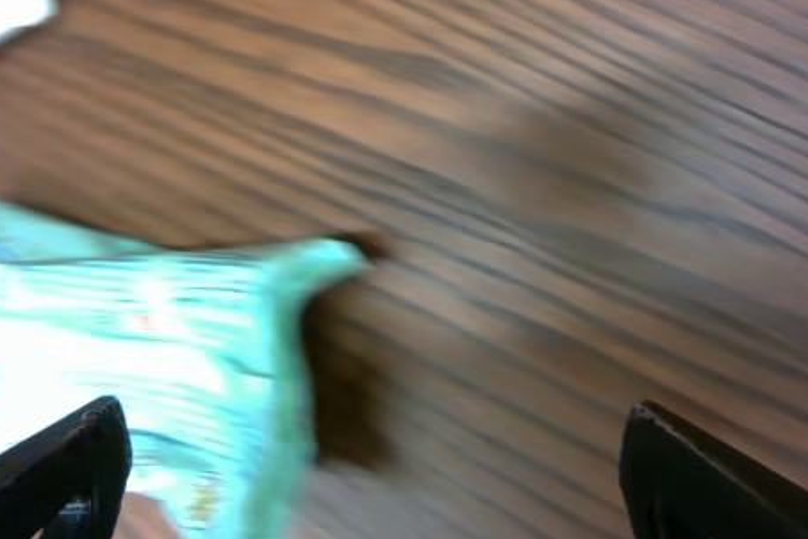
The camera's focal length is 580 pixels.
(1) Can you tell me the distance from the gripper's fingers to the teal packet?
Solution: Close to 8.3 centimetres.
